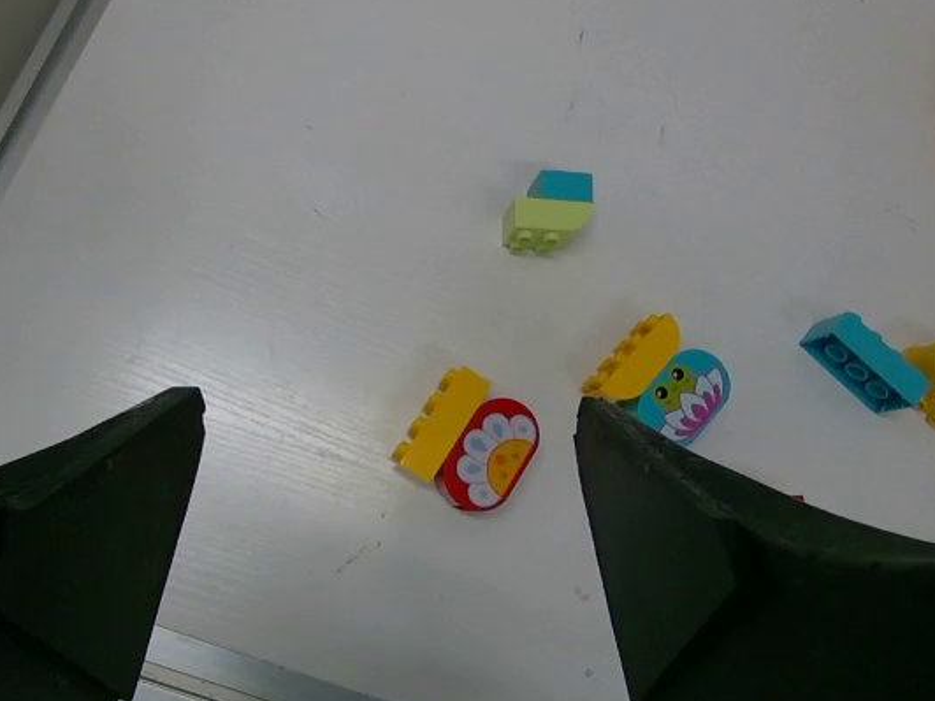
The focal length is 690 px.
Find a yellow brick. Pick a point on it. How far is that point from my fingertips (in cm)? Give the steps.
Where the fingertips would meet: at (384, 410), depth: about 14.9 cm
Yellow brick: at (454, 404), depth: about 36.7 cm
Forward = object depth - fingertip depth = 36.7 - 14.9 = 21.8 cm
Right of the fingertips: about 2.8 cm
Down from the fingertips: about 2.1 cm
Straight-line distance = sqrt(forward^2 + right^2 + down^2) = sqrt(21.8^2 + 2.8^2 + 2.1^2) = 22.1 cm
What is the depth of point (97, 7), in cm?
44.5
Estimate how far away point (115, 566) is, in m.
0.11
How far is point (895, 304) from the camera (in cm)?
44.6
